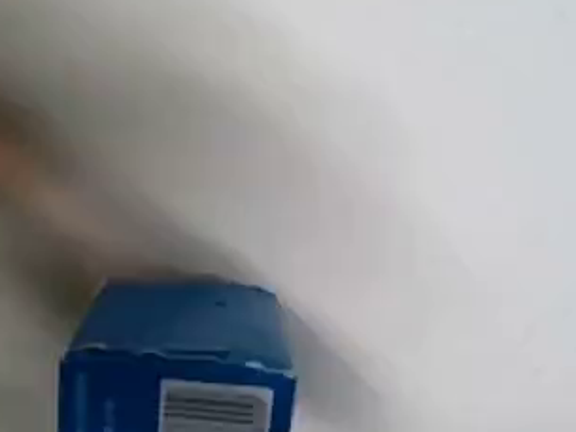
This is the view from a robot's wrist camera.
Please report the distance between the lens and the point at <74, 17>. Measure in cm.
20.2 cm, roughly.

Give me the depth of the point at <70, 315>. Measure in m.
0.218 m.

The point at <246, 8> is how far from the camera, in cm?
Maybe 20.4 cm.

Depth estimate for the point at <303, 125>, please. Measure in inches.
It's 8.3 in away.

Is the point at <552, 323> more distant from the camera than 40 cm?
No

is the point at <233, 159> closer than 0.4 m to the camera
Yes

